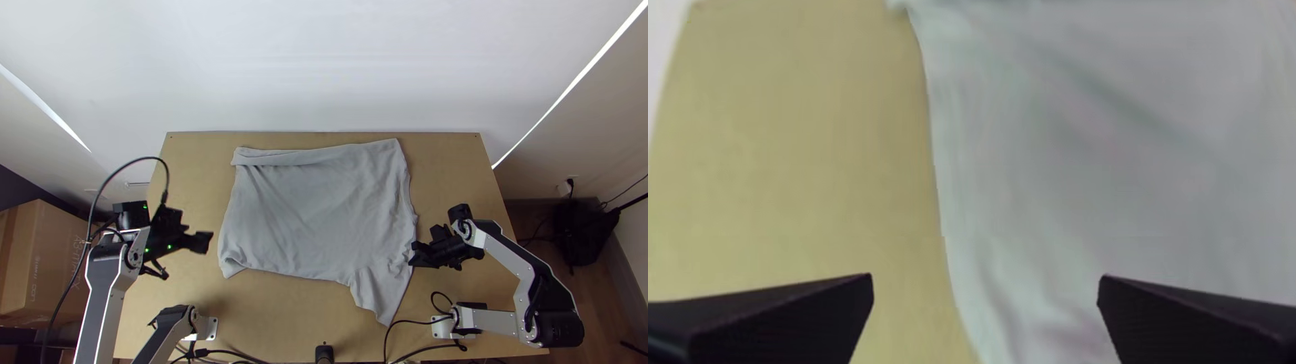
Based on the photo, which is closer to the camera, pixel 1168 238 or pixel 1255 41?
pixel 1168 238

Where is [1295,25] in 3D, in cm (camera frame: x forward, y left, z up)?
(42.3, -53.1, 26.5)

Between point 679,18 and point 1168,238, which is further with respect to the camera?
point 679,18

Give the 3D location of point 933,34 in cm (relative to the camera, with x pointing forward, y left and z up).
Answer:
(34.4, 3.7, 13.9)

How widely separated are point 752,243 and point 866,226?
95 millimetres

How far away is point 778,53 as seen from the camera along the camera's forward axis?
334mm

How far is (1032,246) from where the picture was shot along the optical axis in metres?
0.268

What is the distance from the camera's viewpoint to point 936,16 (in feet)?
1.166

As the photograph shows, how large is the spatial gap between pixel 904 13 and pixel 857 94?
0.107 meters

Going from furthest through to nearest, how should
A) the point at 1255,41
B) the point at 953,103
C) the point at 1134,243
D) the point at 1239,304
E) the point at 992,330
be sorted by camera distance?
the point at 1255,41 > the point at 953,103 > the point at 1134,243 > the point at 992,330 > the point at 1239,304

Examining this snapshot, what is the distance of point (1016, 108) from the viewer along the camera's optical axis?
1.025 feet

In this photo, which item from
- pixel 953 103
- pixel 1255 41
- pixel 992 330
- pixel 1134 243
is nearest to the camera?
pixel 992 330

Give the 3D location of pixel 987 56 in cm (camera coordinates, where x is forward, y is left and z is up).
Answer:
(33.4, -1.3, 11.4)

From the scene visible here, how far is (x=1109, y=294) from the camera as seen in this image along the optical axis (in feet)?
0.324

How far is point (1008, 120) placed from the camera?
308 mm

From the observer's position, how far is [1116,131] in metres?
0.309

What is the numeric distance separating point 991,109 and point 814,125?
14.9 centimetres

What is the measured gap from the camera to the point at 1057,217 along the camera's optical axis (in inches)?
10.90

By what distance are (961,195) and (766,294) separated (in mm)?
217

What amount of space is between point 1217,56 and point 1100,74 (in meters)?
0.173

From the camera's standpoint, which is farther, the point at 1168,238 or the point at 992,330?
the point at 1168,238

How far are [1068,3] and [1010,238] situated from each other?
0.864 feet

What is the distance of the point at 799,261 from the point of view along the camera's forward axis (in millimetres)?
256
